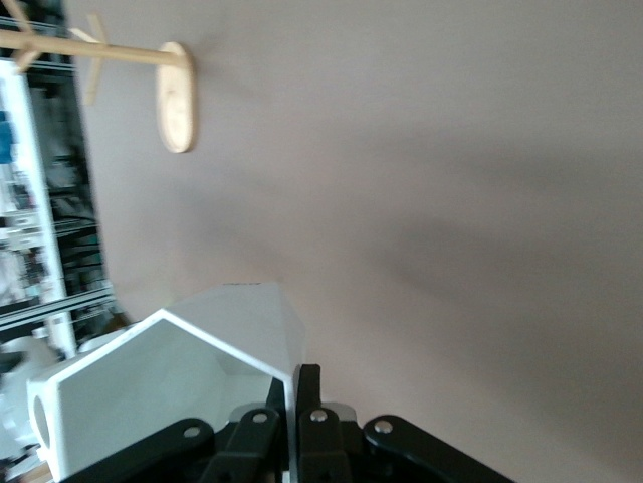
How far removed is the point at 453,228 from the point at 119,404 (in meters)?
0.36

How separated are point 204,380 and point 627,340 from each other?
0.36 m

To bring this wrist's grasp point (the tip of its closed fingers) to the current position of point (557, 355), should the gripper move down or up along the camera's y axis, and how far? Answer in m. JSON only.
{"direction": "down", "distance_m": 0.052}

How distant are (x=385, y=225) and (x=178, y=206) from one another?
599 millimetres

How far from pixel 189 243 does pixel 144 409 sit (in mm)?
773

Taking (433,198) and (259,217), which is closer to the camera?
(433,198)

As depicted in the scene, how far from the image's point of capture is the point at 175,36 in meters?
0.77

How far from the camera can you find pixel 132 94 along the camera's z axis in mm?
970

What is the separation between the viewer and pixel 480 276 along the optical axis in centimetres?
42.3

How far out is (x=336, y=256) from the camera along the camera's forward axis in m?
0.58

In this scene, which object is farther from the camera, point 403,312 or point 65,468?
point 403,312

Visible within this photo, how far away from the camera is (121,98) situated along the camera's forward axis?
1027 mm

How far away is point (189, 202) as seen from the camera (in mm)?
874

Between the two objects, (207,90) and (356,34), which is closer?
(356,34)

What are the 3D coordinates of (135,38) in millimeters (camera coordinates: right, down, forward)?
(-439, -474, 894)

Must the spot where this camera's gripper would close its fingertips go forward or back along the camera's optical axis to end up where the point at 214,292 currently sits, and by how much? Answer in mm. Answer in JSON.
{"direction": "forward", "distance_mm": 46}

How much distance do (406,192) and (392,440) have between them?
1.280 feet

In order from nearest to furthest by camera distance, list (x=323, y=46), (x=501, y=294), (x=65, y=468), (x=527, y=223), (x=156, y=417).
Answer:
(x=65, y=468) < (x=156, y=417) < (x=527, y=223) < (x=501, y=294) < (x=323, y=46)

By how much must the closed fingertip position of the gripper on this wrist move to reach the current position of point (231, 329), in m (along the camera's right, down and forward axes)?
(-0.029, -0.023, 0.003)

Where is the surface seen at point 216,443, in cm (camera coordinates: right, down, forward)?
(-3.1, 5.8, 11.2)

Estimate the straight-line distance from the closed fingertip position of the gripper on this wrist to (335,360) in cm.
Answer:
48.3

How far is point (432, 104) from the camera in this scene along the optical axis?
0.42 meters

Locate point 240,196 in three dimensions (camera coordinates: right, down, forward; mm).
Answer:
(-155, -86, 723)

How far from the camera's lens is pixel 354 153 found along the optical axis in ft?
1.68

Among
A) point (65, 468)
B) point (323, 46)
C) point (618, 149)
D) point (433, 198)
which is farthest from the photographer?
point (323, 46)

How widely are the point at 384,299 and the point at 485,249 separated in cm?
16.2

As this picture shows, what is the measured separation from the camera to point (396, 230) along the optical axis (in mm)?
491
